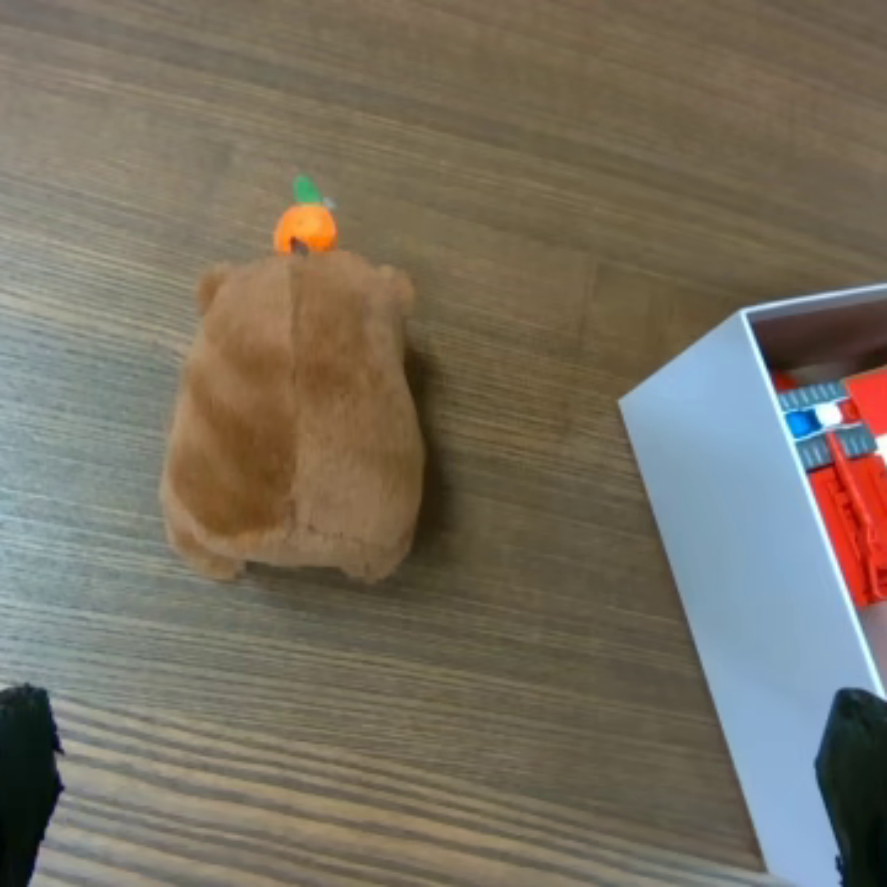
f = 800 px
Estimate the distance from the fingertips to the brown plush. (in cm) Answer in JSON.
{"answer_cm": 13.1}
